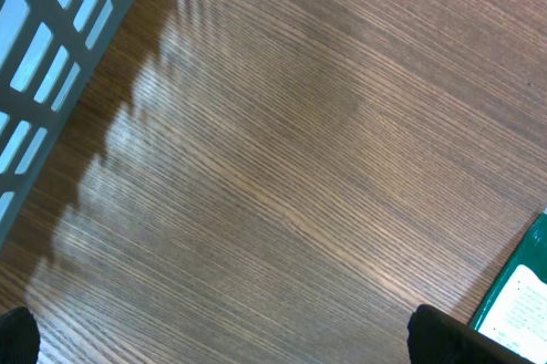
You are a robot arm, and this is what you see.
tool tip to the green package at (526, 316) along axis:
11 cm.
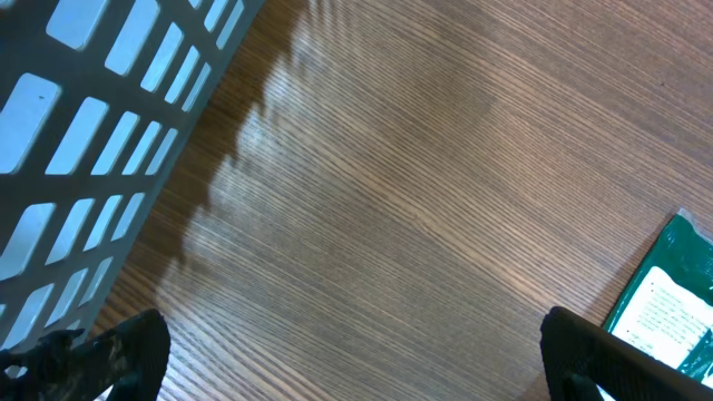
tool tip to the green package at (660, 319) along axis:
11 cm.
